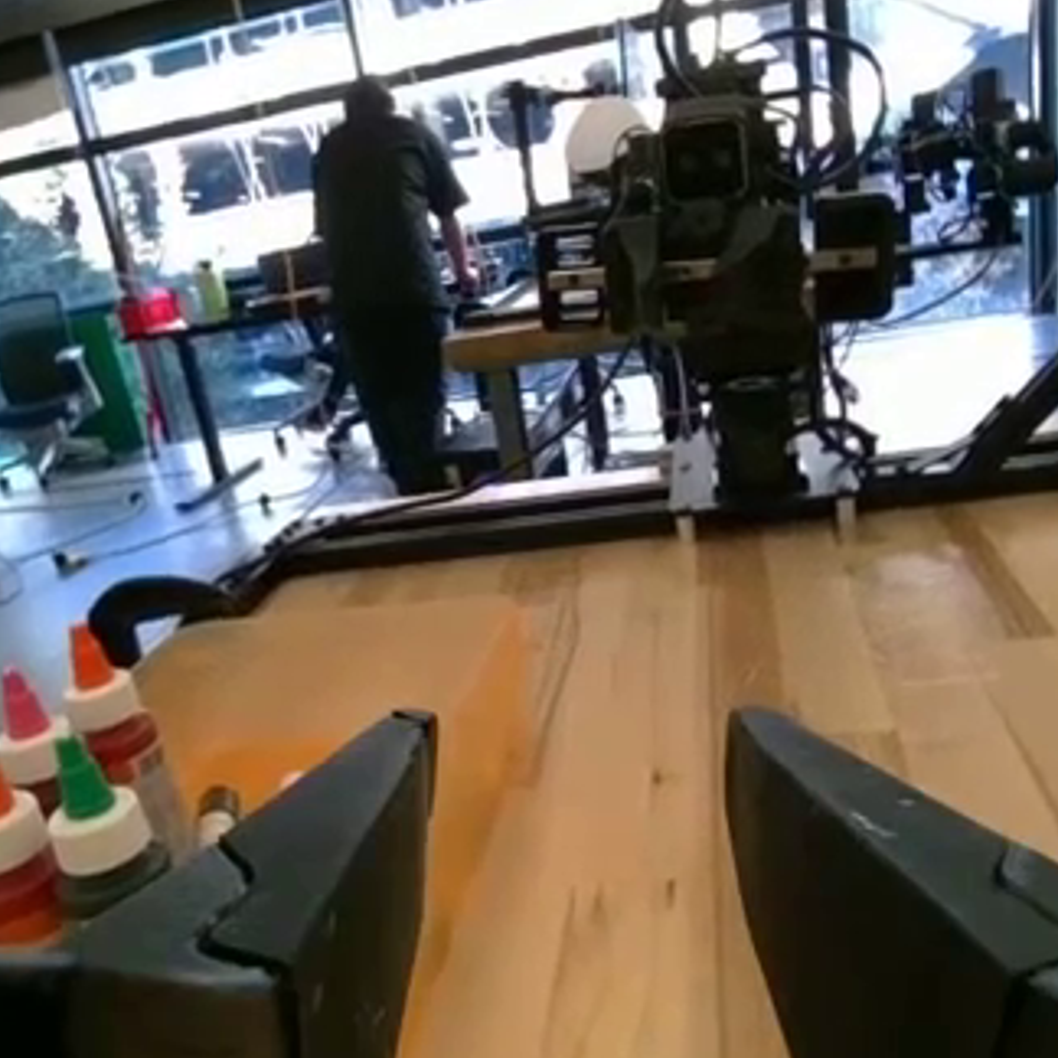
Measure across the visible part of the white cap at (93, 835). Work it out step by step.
Actual span ≈ 2.6 cm
Opposite edges: (57, 851), (144, 815)
Span in pixels = √((144 - 57)² + (851 - 815)²) = 94 px
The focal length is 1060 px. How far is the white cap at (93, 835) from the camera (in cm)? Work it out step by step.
Distance = focal length · actual span / span in pixels = 1060 · 2.6 / 94 = 29.3 cm
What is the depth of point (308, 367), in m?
4.680
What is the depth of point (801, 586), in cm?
61.9
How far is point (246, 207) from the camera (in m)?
4.530
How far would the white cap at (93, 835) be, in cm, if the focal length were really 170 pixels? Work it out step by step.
Distance = focal length · actual span / span in pixels = 170 · 2.6 / 94 = 4.7 cm
